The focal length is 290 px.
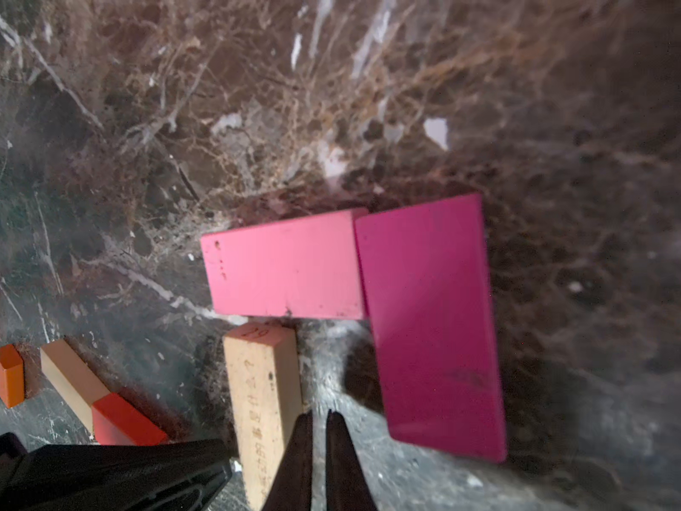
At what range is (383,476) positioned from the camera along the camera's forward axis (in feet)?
0.340

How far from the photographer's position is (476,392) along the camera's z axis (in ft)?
0.230

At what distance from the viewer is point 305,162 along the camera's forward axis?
9.4 centimetres

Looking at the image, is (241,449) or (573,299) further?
(241,449)

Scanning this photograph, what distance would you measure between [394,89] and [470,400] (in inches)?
3.01

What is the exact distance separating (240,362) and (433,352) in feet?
0.230

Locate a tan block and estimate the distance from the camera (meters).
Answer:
(260,397), 0.103 meters

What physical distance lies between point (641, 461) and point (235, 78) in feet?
0.499

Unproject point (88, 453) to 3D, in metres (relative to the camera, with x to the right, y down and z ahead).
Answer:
(-0.112, 0.081, 0.115)

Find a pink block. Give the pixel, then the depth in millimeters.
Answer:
[287,265], 86 millimeters

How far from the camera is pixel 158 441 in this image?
6.26 inches

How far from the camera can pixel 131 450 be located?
4.77 inches

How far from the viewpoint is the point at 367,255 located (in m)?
0.075

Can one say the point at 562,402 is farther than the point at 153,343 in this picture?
No

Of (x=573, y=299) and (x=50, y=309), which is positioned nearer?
(x=573, y=299)

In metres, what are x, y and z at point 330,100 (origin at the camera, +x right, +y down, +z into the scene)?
(-0.003, -0.044, 0.087)

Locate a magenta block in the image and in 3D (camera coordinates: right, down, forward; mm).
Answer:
[434,327], at (22, 16, 71)

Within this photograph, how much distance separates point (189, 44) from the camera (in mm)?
106

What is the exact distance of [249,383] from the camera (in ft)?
0.342
